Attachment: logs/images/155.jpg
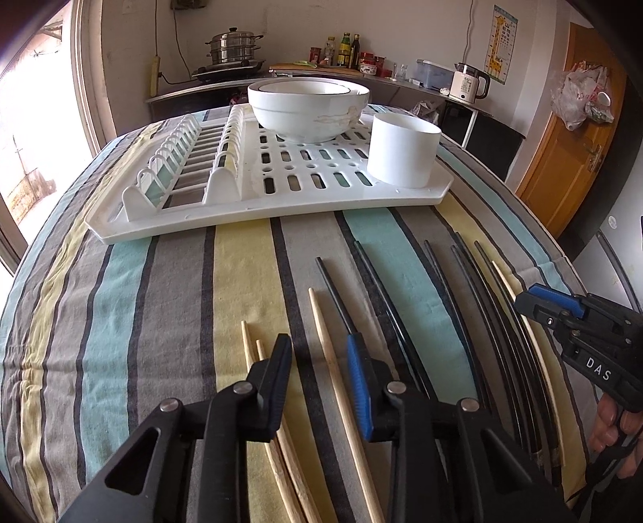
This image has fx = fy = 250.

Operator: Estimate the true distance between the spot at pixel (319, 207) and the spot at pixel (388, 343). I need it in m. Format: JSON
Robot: {"answer_m": 0.110}
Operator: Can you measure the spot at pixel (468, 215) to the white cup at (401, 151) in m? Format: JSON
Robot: {"answer_m": 0.103}
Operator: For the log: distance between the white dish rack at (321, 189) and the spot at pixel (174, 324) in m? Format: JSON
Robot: {"answer_m": 0.161}
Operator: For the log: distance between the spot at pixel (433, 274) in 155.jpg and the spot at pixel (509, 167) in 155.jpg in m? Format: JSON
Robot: {"answer_m": 2.029}
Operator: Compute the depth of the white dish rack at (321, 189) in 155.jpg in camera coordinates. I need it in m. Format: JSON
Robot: {"answer_m": 0.211}
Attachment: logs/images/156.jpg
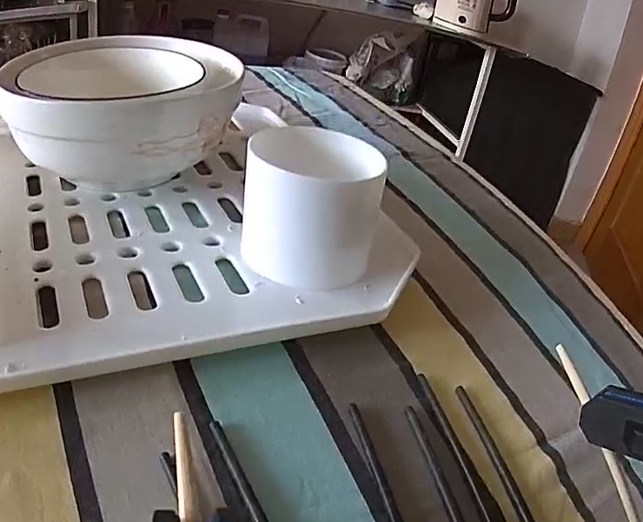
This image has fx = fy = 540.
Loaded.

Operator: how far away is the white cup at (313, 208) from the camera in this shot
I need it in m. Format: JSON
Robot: {"answer_m": 0.235}
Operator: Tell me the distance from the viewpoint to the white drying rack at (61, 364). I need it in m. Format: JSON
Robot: {"answer_m": 0.182}
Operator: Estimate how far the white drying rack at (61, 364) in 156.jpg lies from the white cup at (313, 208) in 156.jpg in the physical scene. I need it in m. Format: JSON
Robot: {"answer_m": 0.124}
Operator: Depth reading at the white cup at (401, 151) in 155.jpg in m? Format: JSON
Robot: {"answer_m": 0.189}
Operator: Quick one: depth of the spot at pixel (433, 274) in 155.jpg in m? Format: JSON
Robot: {"answer_m": 0.166}
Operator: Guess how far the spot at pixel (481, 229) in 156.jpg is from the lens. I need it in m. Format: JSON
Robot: {"answer_m": 0.390}
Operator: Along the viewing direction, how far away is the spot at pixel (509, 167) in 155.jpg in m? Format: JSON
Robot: {"answer_m": 1.360}
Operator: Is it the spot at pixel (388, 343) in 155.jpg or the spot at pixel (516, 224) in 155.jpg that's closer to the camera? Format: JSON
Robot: {"answer": "spot at pixel (388, 343) in 155.jpg"}
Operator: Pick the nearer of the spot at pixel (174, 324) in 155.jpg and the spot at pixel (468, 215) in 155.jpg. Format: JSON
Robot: {"answer": "spot at pixel (174, 324) in 155.jpg"}
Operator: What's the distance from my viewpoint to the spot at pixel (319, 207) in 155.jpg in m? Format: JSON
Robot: {"answer_m": 0.182}
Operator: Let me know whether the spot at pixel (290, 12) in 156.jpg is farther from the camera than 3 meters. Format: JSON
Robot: {"answer": false}
